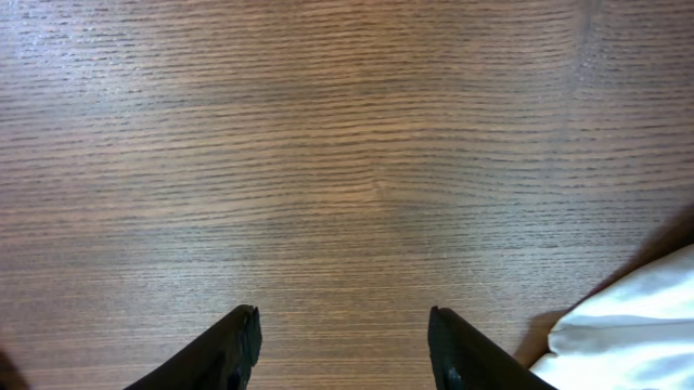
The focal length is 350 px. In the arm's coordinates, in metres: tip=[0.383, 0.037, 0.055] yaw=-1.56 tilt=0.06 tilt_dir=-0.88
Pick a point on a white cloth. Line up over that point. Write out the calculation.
White cloth: pixel (622, 337)
Where the gripper would land: (338, 215)
Gap right in the picture ≈ 0.138 m
Gap up in the picture ≈ -0.060 m
Picture right, in the arm's axes = (cos(yaw), sin(yaw)) = (cos(-1.56), sin(-1.56)) = (0.011, -1.000)
Picture up, in the arm's axes = (-sin(yaw), cos(yaw)) = (1.000, 0.011)
Move = gap right × picture right + gap up × picture up = 0.138 × (0.011, -1.000) + (-0.060) × (1.000, 0.011) = (-0.058, -0.139) m
Target = tip + move = (0.383, 0.037) + (-0.058, -0.139) = (0.325, -0.102) m
Distance to move = √((-0.058)² + (-0.139)²) = 0.151 m
Already lined up (within 0.02 m)? 0.151 ≥ 0.02, so no
